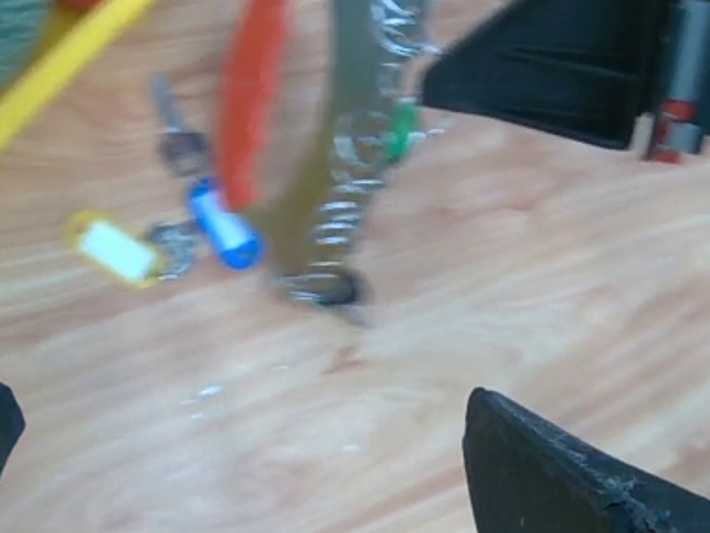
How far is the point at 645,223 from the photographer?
0.554 meters

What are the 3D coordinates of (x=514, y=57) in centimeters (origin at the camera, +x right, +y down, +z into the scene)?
(5.3, -7.1, 29.0)

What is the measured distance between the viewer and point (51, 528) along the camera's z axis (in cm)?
31.8

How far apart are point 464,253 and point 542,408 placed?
98 mm

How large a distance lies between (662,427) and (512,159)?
186 millimetres

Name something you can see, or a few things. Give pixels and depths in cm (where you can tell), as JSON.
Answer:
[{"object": "blue tag", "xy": [223, 223], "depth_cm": 38.8}, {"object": "red keyring", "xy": [255, 66]}]

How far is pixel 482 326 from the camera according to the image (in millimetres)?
464

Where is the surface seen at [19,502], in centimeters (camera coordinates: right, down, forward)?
(-13.9, 9.8, 31.4)

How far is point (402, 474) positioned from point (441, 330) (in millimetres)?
82

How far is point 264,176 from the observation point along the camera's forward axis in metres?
0.409

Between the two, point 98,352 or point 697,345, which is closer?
point 98,352

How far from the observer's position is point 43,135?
1.176ft

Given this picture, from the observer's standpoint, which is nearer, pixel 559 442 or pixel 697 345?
pixel 559 442

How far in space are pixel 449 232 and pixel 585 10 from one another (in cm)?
20.6

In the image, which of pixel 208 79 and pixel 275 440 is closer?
pixel 275 440

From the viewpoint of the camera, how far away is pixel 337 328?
0.414 metres

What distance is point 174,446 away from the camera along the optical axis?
355 mm

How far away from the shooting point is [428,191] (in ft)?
1.535
